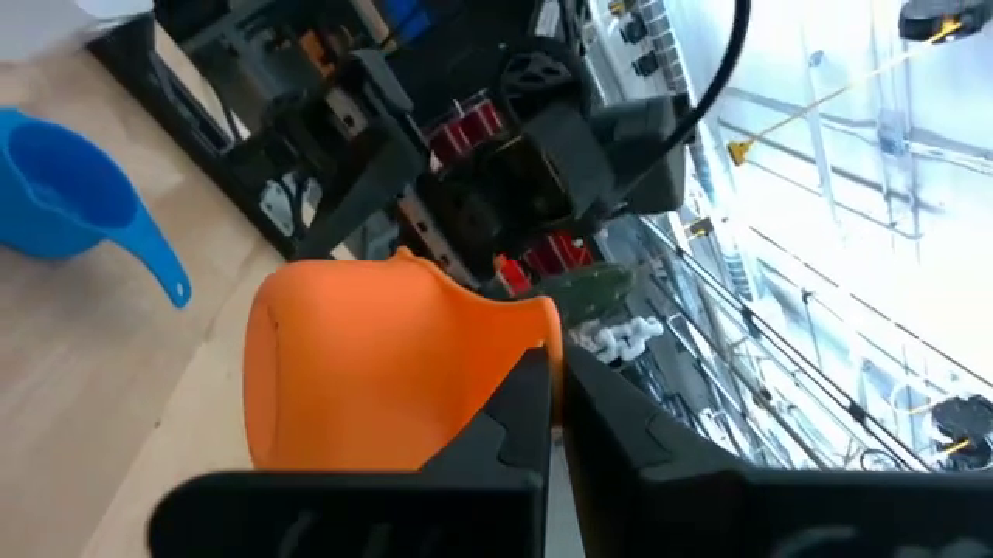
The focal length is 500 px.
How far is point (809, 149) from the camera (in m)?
3.908
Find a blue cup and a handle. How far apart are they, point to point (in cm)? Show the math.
Blue cup: at (42, 163), depth: about 30.9 cm
Handle: at (140, 239), depth: about 32.3 cm
Offset across the image: about 6.8 cm
Depth offset = 32.3 - 30.9 = 1.4 cm
Distance = sqrt(offset across the image^2 + depth offset^2) = sqrt(6.8^2 + 1.4^2) = 6.9 cm
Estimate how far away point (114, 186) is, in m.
0.332
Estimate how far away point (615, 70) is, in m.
4.199
